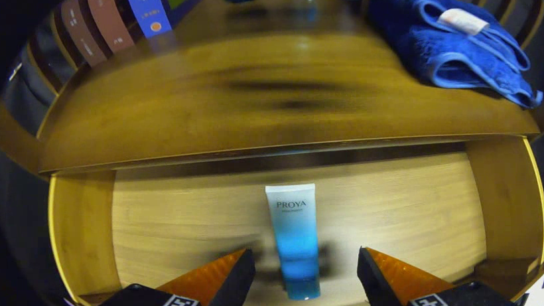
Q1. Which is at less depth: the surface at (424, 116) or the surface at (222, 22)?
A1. surface at (424, 116)

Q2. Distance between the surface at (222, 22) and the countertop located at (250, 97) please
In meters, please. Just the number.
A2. 0.143

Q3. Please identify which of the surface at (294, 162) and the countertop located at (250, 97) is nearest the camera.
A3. countertop located at (250, 97)

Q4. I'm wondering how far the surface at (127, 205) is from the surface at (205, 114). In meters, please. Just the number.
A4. 0.221

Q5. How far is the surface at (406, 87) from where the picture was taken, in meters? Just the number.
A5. 0.123

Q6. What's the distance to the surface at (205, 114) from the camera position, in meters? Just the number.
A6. 0.125

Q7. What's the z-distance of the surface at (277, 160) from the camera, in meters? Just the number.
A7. 0.237

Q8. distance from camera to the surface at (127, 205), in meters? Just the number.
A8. 0.239

